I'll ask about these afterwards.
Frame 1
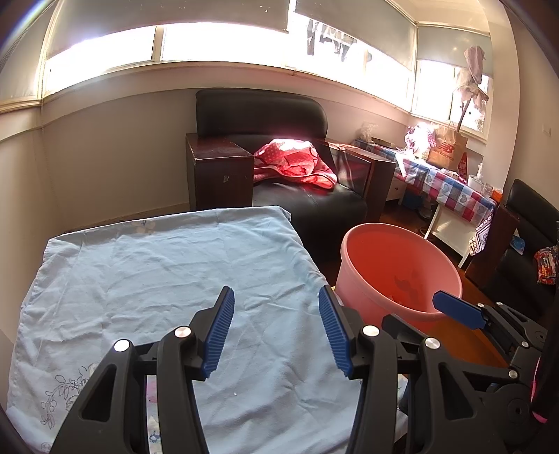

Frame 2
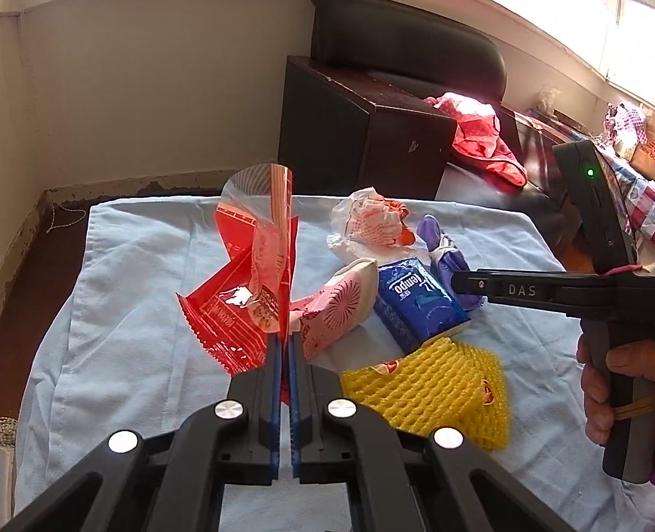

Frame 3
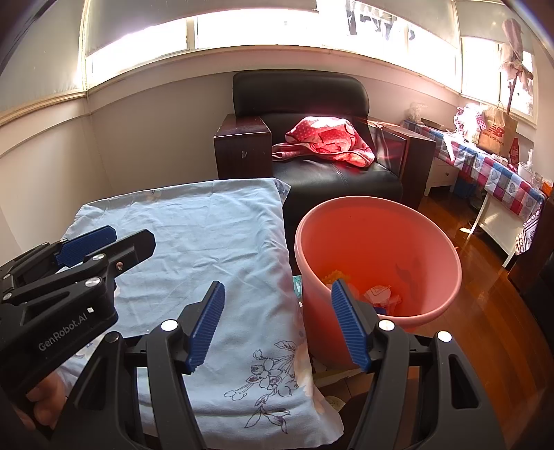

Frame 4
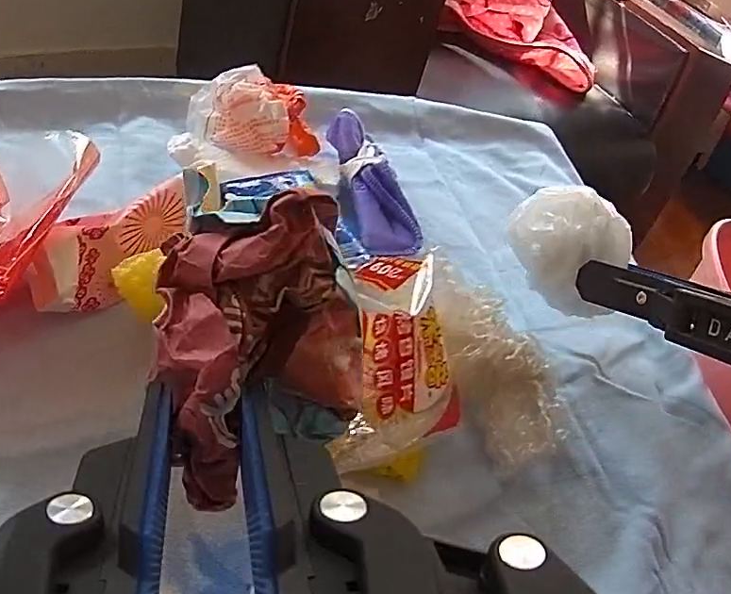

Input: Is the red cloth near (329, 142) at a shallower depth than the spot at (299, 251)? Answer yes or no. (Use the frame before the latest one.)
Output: no
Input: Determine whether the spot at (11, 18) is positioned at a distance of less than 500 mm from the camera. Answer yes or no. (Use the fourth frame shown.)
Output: no
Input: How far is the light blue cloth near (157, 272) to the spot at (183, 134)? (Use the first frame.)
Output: Straight line: 1064 mm.
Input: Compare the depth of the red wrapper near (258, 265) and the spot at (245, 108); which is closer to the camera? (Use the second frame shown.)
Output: That would be the red wrapper near (258, 265).
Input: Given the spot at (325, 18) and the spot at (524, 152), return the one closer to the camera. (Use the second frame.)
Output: The spot at (325, 18) is closest.
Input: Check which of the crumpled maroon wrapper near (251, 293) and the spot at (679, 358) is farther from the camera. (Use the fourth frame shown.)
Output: Farther: the spot at (679, 358)
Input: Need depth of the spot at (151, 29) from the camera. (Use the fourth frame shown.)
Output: About 1163 mm from the camera.
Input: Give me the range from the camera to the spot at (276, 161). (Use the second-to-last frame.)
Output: Somewhere near 871 mm.
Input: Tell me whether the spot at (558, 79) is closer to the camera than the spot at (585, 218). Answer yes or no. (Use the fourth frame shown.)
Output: no
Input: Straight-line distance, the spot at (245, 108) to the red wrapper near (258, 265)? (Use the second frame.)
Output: About 1135 mm, straight-line.
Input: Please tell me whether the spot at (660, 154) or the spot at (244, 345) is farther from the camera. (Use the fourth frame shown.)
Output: The spot at (660, 154), by depth.
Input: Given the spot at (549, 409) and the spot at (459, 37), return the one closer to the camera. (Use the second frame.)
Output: The spot at (549, 409) is in front.
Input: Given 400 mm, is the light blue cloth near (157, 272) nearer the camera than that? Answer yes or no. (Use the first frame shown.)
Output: yes
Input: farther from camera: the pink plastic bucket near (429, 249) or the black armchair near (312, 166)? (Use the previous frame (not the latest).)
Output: The black armchair is the farther one.
